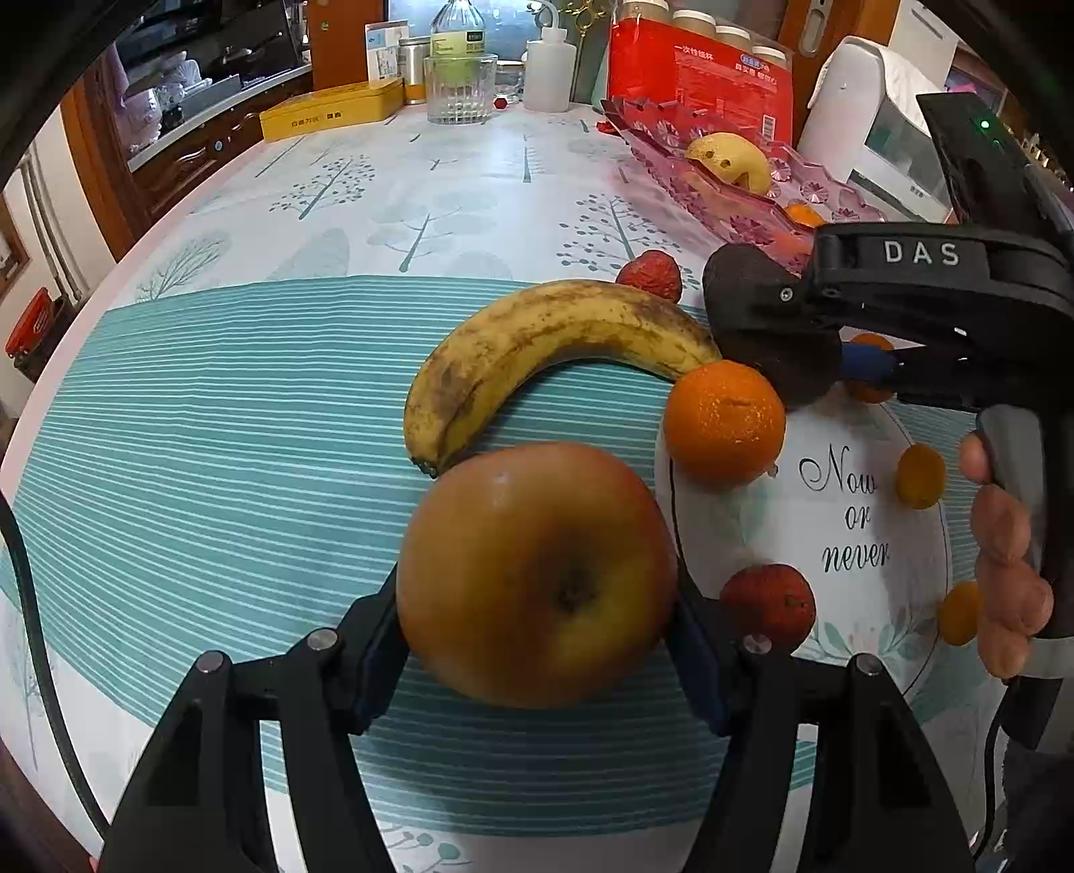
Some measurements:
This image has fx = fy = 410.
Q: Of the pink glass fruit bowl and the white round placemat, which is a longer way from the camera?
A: The pink glass fruit bowl
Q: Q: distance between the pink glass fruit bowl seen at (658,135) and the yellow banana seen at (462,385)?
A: 313 millimetres
